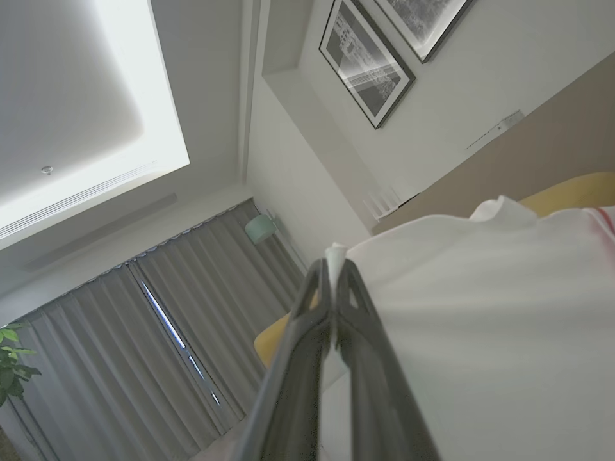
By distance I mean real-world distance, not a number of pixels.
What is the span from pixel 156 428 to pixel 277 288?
178.1cm

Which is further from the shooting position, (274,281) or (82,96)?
(274,281)

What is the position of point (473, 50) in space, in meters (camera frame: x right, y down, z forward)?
(0.647, -0.706, 1.184)

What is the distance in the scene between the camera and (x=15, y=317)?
2.983 m

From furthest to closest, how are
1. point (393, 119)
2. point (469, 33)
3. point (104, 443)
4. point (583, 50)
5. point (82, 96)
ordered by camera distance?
point (104, 443)
point (82, 96)
point (393, 119)
point (469, 33)
point (583, 50)

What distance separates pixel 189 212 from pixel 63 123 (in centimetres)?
166.1

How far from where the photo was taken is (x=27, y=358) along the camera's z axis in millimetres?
2934

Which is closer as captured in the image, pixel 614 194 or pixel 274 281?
pixel 614 194

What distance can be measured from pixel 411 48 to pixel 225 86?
4.793ft

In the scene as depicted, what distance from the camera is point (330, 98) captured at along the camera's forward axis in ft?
6.743

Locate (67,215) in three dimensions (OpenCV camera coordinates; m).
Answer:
(-1.928, -0.120, 2.608)

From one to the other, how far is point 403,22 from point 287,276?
9.165ft

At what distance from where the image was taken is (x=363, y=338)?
73 millimetres

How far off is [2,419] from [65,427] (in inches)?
19.18

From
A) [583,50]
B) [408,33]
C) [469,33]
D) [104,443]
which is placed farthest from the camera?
[104,443]

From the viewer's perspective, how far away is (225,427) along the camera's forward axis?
10.091 feet

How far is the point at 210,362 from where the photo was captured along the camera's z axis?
3231mm

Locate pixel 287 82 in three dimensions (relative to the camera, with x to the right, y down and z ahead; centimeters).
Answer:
(-12.7, -99.2, 214.4)

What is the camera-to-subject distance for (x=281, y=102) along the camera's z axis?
2088mm

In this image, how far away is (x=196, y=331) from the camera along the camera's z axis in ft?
10.816

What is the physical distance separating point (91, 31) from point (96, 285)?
8.106 feet

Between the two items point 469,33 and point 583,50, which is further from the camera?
point 469,33

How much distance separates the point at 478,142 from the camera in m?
1.112
